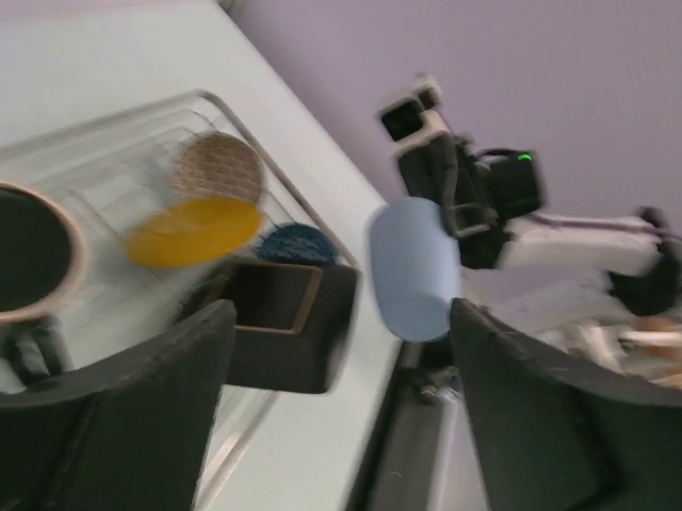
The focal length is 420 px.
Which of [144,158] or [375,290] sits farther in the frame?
[144,158]

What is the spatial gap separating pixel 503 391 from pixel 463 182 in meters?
0.342

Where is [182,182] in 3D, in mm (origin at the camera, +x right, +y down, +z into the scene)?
(-203, -96, 519)

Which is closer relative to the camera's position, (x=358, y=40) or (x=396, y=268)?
(x=396, y=268)

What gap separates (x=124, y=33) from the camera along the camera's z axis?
61.0cm

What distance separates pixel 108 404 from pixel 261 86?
32.39 inches

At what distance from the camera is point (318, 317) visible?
1.362 feet

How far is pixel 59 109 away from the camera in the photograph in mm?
486

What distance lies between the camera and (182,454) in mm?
95

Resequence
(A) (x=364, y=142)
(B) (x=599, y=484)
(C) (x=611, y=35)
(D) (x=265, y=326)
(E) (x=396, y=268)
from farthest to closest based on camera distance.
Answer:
(A) (x=364, y=142), (C) (x=611, y=35), (D) (x=265, y=326), (E) (x=396, y=268), (B) (x=599, y=484)

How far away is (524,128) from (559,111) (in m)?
0.066

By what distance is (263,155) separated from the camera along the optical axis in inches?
28.13

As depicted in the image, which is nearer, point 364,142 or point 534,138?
point 534,138

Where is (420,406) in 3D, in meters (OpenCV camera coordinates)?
(0.132, 0.257, 0.724)

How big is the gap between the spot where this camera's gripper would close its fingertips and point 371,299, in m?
0.613

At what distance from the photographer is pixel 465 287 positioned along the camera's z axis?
1.060 meters

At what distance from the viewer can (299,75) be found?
900mm

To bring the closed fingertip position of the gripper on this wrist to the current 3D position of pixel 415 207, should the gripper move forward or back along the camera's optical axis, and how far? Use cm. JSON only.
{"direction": "forward", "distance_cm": 20.3}

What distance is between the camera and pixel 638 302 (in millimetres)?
545

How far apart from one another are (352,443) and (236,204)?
14.42 inches

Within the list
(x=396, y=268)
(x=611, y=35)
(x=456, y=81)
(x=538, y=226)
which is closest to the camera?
(x=396, y=268)

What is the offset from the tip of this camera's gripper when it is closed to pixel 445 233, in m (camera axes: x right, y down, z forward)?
(0.086, -0.039, 0.195)

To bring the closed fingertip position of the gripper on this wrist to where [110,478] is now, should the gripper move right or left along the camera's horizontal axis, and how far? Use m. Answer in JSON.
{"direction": "left", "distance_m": 0.037}

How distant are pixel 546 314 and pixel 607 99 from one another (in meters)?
0.422

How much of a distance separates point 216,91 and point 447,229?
0.535 metres

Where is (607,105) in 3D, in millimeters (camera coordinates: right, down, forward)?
(478, -278, 748)

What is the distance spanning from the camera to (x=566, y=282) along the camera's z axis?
2.069 feet
